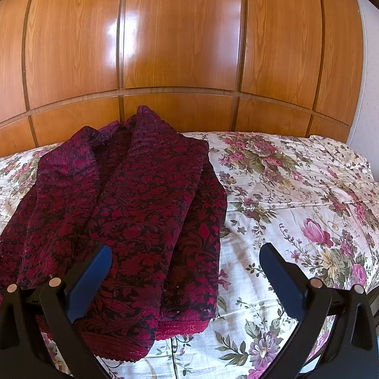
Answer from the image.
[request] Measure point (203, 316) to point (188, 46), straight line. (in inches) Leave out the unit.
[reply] 24.3
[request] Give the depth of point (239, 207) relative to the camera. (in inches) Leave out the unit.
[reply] 11.0
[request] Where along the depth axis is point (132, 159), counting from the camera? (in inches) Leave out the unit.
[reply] 11.9
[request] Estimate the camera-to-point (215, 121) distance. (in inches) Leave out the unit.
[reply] 23.4
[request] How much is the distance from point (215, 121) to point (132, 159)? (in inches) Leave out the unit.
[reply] 15.6
